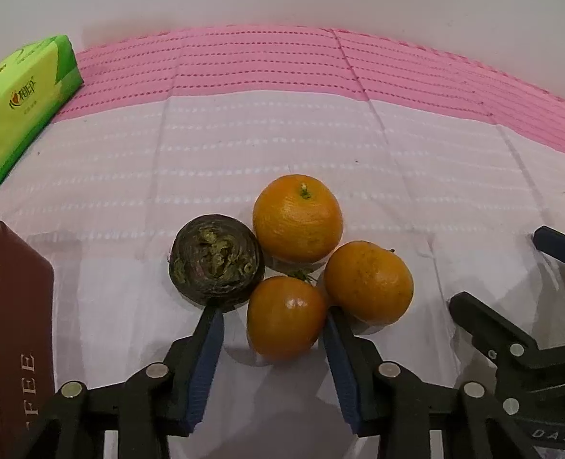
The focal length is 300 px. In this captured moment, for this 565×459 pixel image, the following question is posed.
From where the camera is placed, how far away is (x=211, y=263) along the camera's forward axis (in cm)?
11.2

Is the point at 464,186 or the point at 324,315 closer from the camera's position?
the point at 324,315

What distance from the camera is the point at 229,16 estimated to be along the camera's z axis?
262mm

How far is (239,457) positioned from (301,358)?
0.167 feet

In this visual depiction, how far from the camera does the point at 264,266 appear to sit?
12.8 centimetres

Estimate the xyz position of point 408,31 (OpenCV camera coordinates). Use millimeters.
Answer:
(156, -244, 281)

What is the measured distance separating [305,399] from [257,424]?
23 millimetres

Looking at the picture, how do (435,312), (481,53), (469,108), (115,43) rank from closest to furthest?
(435,312) < (469,108) < (115,43) < (481,53)

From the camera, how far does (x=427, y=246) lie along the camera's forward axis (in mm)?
150

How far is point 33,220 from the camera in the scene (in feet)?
0.458

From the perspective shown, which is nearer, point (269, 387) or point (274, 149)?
point (269, 387)

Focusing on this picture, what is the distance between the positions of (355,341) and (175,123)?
17.4 centimetres

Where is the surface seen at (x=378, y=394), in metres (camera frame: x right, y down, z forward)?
(0.026, 0.044, 0.068)

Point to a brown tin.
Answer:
(16, 320)

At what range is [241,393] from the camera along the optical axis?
108 millimetres

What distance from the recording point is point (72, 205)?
14.7cm

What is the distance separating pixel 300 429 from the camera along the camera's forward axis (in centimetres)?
10.1

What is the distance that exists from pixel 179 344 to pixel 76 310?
0.075 meters

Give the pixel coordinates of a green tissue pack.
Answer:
[10,108]

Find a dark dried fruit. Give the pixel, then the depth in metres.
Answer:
[217, 267], 0.112 metres
